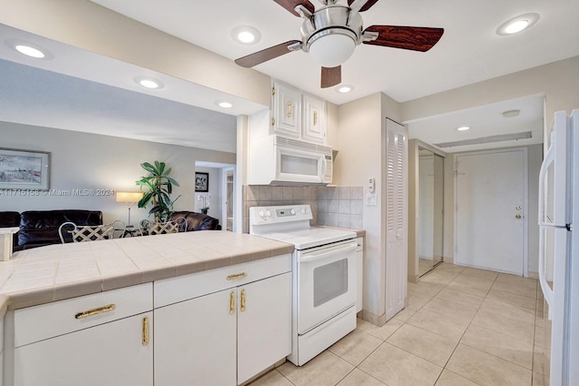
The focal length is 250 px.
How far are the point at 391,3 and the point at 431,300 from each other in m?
2.98

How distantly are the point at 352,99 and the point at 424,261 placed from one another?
3389 mm

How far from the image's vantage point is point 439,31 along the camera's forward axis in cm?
105

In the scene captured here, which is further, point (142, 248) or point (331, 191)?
point (331, 191)

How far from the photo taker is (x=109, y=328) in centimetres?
105

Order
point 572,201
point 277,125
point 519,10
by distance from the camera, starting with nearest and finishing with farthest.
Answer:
1. point 572,201
2. point 519,10
3. point 277,125

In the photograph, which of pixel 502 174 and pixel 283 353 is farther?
pixel 502 174

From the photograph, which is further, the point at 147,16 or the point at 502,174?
the point at 502,174

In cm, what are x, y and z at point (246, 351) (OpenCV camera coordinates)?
(-27, 97, 150)

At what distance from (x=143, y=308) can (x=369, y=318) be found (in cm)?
205

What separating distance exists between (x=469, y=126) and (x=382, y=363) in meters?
2.70

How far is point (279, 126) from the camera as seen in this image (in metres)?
2.12

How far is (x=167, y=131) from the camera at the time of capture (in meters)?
4.61

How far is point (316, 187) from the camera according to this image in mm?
2726

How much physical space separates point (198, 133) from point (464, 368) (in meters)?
4.81

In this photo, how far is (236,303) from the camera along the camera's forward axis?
1453mm

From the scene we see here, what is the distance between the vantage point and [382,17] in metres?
1.39

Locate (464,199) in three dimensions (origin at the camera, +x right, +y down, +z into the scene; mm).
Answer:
(3035, 115, 4262)

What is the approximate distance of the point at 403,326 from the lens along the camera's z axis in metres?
2.32

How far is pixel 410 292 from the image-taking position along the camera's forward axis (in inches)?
123

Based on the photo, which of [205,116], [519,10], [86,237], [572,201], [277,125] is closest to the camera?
[572,201]

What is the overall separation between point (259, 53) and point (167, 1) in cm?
56

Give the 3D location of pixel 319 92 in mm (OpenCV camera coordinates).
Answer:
(297, -982, 2391)
